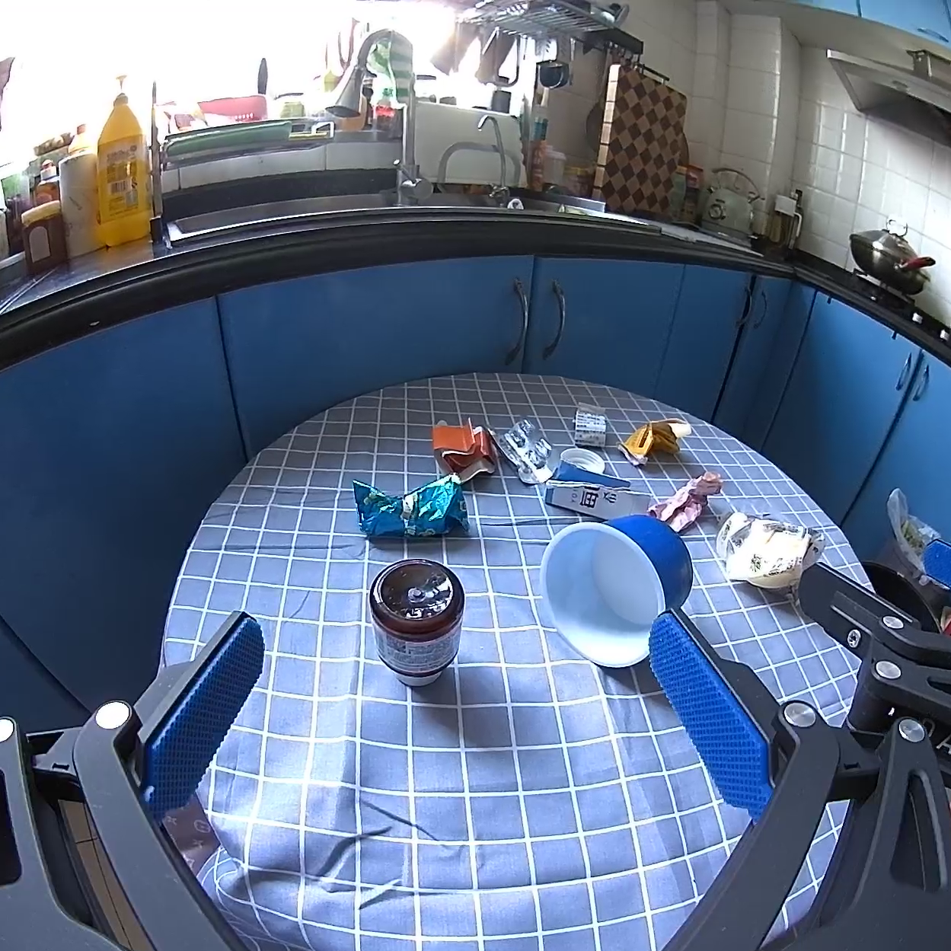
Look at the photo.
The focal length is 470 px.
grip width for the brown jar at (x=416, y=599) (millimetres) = 40
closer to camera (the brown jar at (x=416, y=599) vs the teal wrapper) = brown jar
